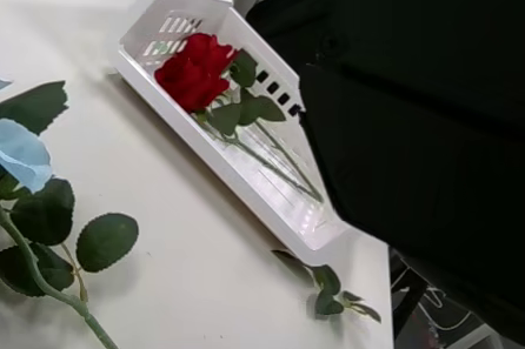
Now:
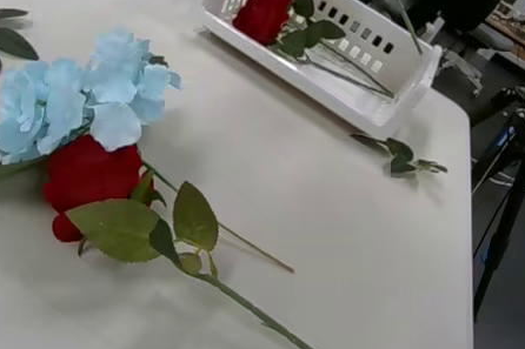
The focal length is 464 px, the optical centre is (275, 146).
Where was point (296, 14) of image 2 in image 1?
[230, 79]
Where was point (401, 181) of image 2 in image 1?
[326, 325]
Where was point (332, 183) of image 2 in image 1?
[247, 333]
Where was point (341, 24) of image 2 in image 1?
[281, 104]
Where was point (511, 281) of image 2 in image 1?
out of view
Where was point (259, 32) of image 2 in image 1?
[186, 94]
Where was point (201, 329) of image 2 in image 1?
out of view
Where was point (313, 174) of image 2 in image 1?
[224, 316]
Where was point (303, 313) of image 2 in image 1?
out of view
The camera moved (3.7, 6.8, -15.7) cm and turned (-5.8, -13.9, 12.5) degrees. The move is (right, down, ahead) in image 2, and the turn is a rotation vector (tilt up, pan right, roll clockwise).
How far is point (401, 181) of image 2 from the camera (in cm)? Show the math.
In image 1: (326, 325)
Lens distortion: small
Corrected for the turn = (326, 325) rotated by (5.8, 13.9, -12.5) degrees = (476, 255)
Shift in x = 476 - 401 = 75 px
Pixels from centre = 476 - 275 = 201 px
Depth = (focal length * move right - pixels from centre * move ahead) / shift = (464 * 3.7 - 201 * (-15.7)) / 75 = (1716.8 - (-3155.7)) / 75 = 4872.5 / 75 = 65.0 cm
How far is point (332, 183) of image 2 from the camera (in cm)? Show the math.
In image 1: (247, 333)
Lens distortion: small
Corrected for the turn = (247, 333) rotated by (5.8, 13.9, -12.5) degrees = (395, 274)
Shift in y = 274 - 183 = 91 px
Pixels from centre = 274 - 146 = 128 px
Depth = (focal length * move down - pixels from centre * move ahead) / shift = (464 * 6.8 - 128 * (-15.7)) / 91 = (3155.2 - (-2009.6)) / 91 = 5164.8 / 91 = 56.8 cm
